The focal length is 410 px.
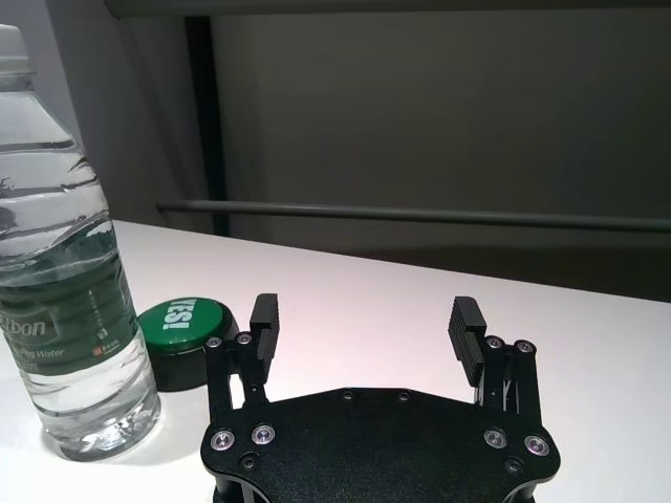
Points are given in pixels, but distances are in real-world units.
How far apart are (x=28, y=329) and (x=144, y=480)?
0.101 meters

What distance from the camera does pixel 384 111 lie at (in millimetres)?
862

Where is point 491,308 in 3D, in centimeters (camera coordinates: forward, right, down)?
(39.3, 14.6, 5.0)

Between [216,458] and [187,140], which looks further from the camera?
[187,140]

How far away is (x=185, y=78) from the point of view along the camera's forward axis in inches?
35.93

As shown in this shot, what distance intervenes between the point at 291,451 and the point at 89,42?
743mm

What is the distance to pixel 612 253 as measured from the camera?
852mm

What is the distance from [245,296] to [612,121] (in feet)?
2.481

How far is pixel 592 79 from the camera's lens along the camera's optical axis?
2.453 ft

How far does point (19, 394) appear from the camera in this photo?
0.957 ft

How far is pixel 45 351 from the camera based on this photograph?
8.12 inches

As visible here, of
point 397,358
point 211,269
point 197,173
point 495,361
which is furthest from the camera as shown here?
point 197,173

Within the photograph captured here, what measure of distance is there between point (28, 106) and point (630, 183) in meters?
0.948

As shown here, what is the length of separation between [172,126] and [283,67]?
0.268 metres

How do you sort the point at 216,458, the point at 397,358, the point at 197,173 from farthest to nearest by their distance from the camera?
the point at 197,173 → the point at 397,358 → the point at 216,458

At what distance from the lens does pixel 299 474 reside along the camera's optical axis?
9.3 centimetres

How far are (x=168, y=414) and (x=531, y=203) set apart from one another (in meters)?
0.828

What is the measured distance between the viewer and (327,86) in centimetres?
86.8

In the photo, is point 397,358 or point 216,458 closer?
point 216,458

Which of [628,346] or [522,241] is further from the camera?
[522,241]

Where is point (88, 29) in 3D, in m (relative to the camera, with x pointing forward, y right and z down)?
(0.624, -0.380, -0.345)

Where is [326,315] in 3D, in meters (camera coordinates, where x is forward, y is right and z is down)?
(0.383, -0.010, 0.055)

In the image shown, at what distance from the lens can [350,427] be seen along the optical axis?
10.5 centimetres
